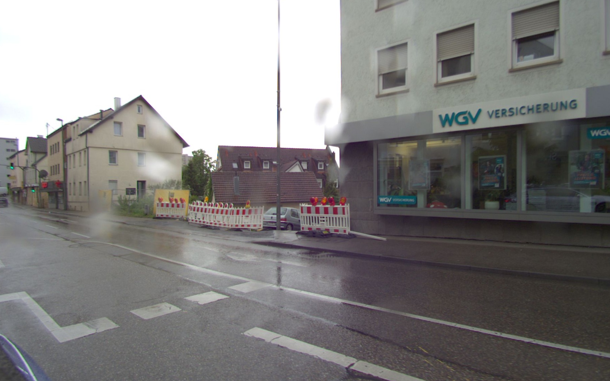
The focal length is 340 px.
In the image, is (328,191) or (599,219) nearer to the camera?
(599,219)

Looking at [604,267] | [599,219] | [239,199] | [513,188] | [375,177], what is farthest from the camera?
[239,199]

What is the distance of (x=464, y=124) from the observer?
9.24 metres

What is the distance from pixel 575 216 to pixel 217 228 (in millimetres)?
13906

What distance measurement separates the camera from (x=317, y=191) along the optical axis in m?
35.2

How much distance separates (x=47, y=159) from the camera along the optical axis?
167 ft

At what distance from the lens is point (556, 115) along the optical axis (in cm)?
807

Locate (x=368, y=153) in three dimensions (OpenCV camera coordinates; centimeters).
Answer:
(215, -122, 1155)

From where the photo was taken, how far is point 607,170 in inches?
313

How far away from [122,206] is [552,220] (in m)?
28.9

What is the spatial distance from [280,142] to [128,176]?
25.9 meters

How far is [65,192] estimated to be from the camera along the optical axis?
3716cm

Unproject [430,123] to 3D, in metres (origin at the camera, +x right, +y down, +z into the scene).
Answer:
(3.56, -1.85, 9.79)

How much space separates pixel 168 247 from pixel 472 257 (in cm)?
1793

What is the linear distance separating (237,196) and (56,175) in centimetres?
2811

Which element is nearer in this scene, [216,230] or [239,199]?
[216,230]

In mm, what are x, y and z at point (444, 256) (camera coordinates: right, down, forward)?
(4057, 1861, 9985)

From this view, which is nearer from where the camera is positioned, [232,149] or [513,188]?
[513,188]

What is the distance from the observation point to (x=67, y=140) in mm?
39032

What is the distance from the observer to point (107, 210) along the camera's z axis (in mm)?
28513

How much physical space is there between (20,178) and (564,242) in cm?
8020

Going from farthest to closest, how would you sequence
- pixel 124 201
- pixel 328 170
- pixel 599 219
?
pixel 328 170 → pixel 124 201 → pixel 599 219

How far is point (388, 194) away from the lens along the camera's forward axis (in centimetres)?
1144
